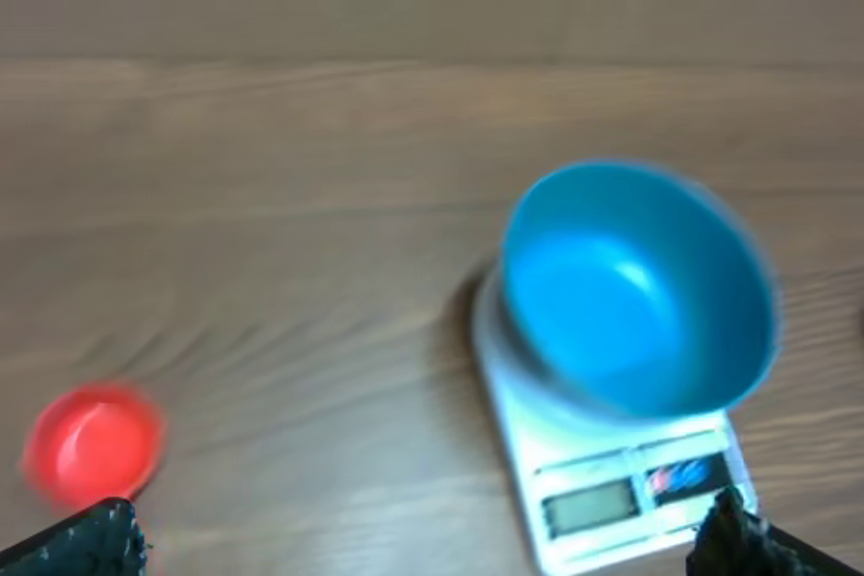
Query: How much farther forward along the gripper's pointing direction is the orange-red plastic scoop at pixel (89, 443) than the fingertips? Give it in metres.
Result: Roughly 0.186 metres ahead of the tips.
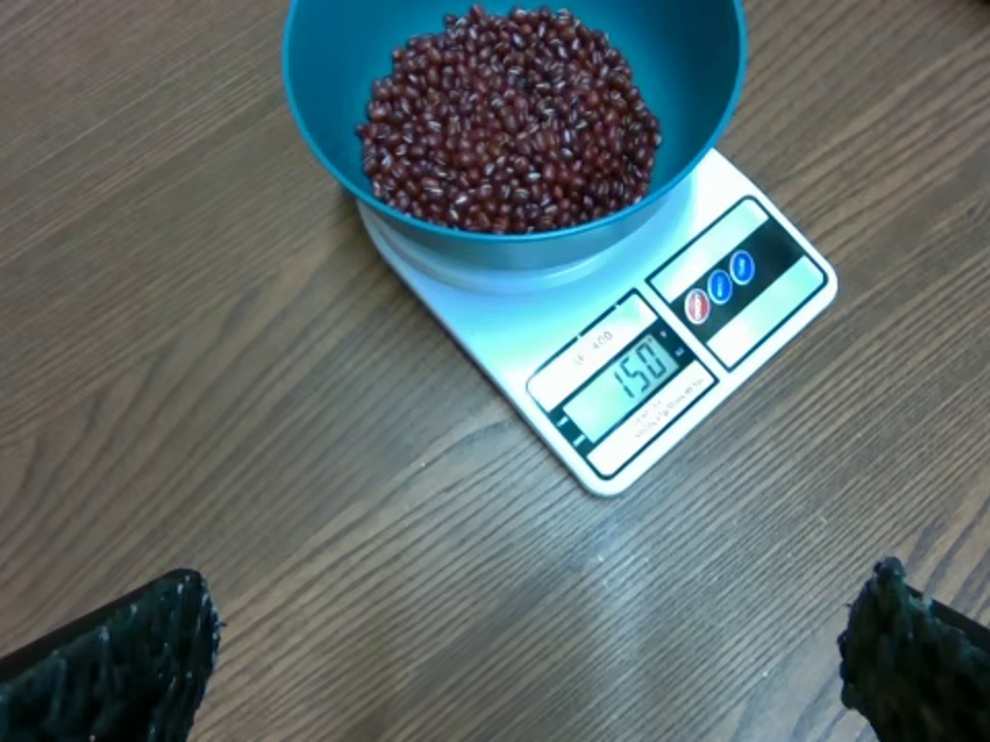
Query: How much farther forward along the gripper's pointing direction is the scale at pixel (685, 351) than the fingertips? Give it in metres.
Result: Roughly 0.198 metres ahead of the tips.
